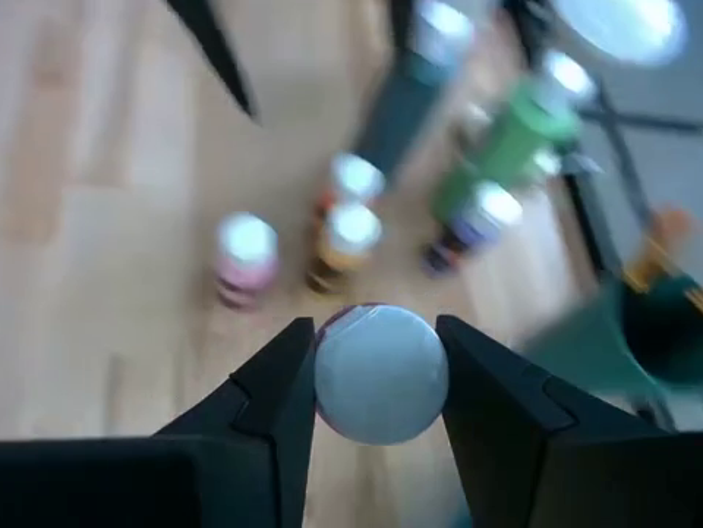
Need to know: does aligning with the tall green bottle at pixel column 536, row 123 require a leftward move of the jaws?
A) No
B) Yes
A
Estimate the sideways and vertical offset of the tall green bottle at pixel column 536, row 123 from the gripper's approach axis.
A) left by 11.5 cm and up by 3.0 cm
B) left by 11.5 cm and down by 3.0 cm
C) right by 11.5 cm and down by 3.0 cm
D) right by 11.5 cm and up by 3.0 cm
D
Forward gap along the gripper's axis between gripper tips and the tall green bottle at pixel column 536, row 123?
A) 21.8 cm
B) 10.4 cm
A
